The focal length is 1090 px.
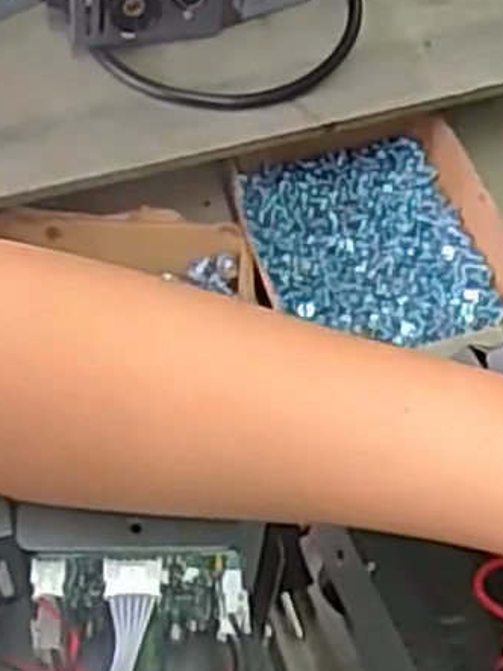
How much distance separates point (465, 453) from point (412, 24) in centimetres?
47.2

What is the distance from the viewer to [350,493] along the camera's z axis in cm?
29.4

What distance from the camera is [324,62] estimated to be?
65.3 centimetres

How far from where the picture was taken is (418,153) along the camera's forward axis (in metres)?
0.706

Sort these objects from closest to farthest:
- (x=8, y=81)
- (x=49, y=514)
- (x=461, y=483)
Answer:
(x=461, y=483)
(x=49, y=514)
(x=8, y=81)

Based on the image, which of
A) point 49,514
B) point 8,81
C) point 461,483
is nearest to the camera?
point 461,483

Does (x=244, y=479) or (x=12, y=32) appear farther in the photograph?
(x=12, y=32)

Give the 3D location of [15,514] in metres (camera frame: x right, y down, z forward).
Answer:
(-0.071, 0.054, 0.327)

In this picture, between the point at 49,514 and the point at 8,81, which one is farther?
the point at 8,81

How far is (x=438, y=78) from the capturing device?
67.0 centimetres

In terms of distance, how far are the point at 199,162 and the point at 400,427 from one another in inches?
14.90

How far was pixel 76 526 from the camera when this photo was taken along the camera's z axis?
327 mm

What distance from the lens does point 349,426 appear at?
28.4cm

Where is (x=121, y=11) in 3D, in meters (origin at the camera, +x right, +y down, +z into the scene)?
(-0.076, -0.191, 0.628)

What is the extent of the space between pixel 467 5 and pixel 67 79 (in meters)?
0.262

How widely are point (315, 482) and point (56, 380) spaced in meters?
0.074

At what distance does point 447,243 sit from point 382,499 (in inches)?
16.12

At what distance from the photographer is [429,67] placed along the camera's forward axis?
0.673 metres

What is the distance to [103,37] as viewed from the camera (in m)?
0.646

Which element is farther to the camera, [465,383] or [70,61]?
[70,61]

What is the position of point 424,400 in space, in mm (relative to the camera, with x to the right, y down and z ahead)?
(44, 16, 287)

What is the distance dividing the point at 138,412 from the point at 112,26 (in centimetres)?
40.0

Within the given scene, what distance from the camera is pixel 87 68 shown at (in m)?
0.652
